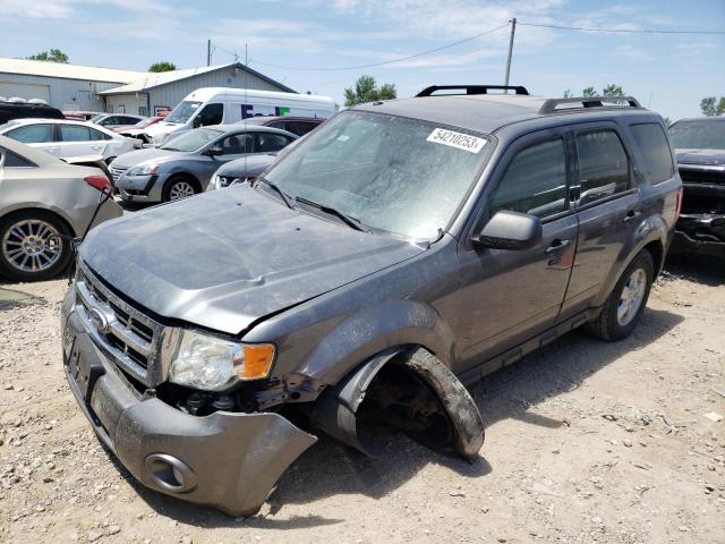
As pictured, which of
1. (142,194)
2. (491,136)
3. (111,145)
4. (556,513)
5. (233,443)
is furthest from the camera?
(111,145)

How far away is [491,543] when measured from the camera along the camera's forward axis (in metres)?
2.53

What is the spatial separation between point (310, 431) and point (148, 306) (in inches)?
41.9

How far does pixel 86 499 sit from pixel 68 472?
249 millimetres

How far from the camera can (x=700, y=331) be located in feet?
17.6

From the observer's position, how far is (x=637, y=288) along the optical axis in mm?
4973

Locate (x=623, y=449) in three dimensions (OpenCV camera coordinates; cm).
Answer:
(152, 103, 336)

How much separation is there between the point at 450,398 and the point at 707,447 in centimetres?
184

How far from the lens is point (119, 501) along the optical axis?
2561 millimetres

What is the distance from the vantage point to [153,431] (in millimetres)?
2221

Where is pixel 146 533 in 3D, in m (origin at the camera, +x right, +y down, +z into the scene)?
(-0.89, 1.08, 2.38)

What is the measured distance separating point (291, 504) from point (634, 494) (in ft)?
5.76

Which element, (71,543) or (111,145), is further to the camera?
(111,145)

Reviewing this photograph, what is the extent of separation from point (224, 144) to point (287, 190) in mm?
7516

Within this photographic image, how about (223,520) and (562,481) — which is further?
(562,481)

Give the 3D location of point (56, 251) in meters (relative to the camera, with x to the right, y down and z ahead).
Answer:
(-3.06, -0.21, 5.75)

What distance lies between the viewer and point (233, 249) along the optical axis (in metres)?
2.76

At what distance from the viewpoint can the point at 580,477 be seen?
305cm

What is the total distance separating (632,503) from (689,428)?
1.08 metres

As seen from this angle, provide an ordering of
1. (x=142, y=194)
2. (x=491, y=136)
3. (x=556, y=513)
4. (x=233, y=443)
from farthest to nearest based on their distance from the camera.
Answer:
(x=142, y=194) → (x=491, y=136) → (x=556, y=513) → (x=233, y=443)

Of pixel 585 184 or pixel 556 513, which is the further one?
pixel 585 184

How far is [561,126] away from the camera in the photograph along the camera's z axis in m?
3.74

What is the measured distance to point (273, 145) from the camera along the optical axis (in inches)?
443
